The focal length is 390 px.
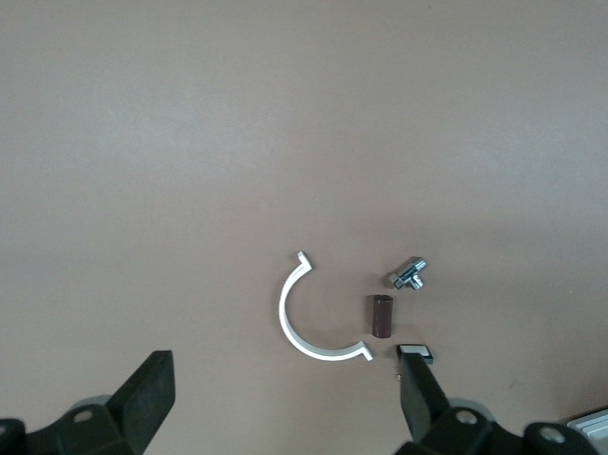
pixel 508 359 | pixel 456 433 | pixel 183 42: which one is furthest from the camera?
pixel 508 359

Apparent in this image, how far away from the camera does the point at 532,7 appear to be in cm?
54.7

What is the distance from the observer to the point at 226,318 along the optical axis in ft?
2.016

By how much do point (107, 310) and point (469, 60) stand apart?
66.9cm

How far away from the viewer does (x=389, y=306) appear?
58.8 cm

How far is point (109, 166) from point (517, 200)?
2.033 ft

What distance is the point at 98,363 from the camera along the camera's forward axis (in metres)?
0.627

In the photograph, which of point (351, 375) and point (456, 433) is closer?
point (456, 433)

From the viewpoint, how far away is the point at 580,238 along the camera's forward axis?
1.942ft

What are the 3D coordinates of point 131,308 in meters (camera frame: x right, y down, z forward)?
(-0.271, 0.128, 0.614)

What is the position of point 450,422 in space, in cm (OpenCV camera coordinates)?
(4.0, 5.3, 10.4)

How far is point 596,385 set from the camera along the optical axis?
625 millimetres

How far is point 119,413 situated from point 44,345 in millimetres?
639

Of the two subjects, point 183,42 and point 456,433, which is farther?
point 183,42

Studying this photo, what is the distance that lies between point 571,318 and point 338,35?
572 millimetres

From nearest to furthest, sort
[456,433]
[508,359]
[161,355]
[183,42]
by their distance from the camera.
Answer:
[456,433], [161,355], [183,42], [508,359]

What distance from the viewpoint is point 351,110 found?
0.569 m

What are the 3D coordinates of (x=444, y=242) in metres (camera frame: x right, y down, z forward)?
(0.217, 0.023, 0.595)

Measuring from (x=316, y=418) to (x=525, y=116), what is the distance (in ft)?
1.892

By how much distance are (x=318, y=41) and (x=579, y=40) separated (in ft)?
1.248

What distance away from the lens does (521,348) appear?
0.617 m

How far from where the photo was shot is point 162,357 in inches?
5.65

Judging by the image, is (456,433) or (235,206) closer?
(456,433)
